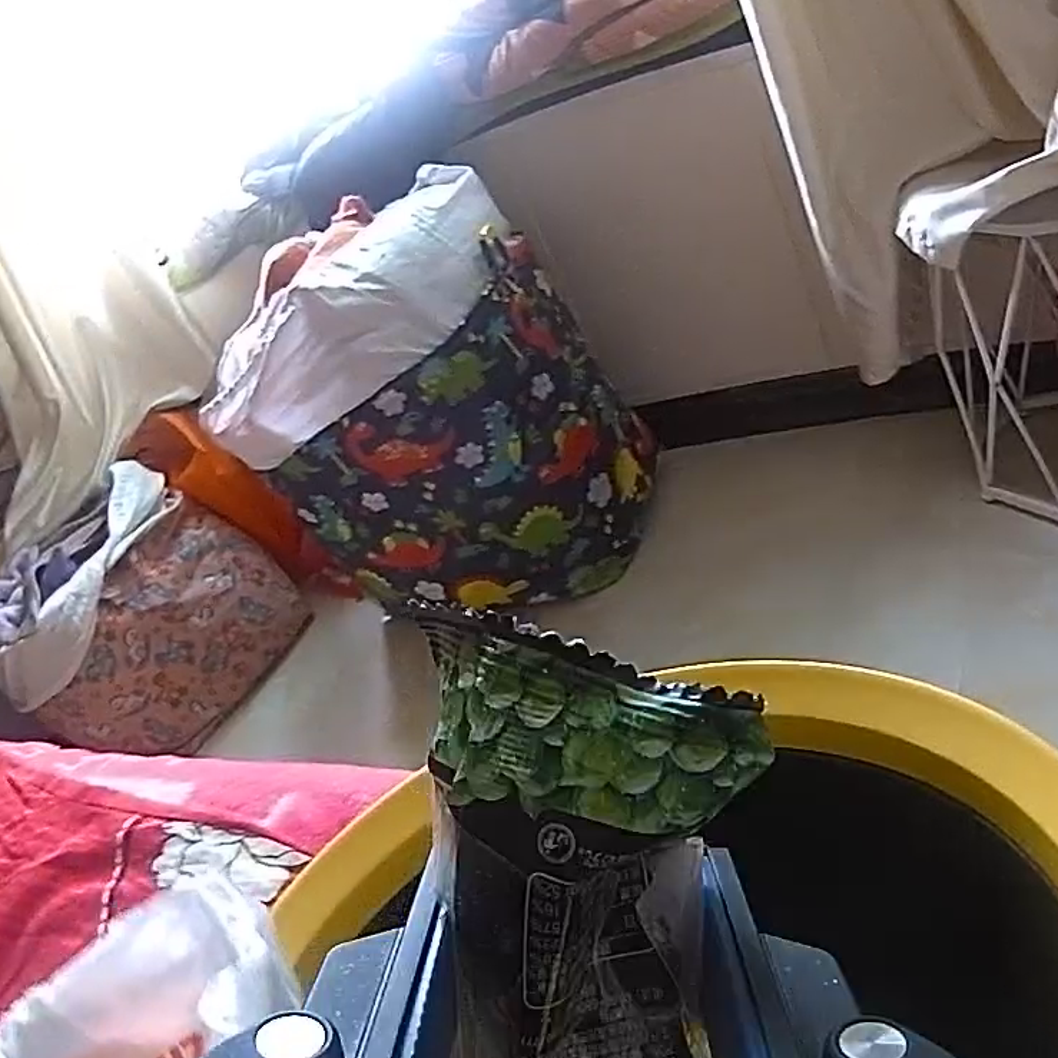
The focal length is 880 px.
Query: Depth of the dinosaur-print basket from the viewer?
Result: 1.17 m.
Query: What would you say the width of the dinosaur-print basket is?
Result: 0.50 m.
